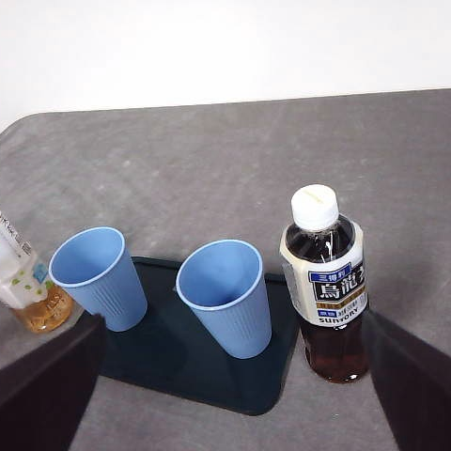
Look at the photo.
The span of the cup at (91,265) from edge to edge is 7.4 cm.
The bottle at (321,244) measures 5.6 cm across.
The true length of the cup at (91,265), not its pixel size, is 12.1 cm.
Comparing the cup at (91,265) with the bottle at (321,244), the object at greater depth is the cup.
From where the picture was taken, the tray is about 46.1 cm away.
